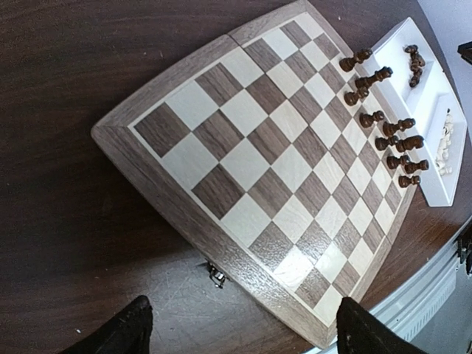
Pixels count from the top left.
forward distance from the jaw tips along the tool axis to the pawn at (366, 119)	7.4 in
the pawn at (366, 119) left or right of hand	right
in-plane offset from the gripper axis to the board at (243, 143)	left by 0.1 in / up by 1.4 in
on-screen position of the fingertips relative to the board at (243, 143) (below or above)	below
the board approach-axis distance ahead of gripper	4.9 in
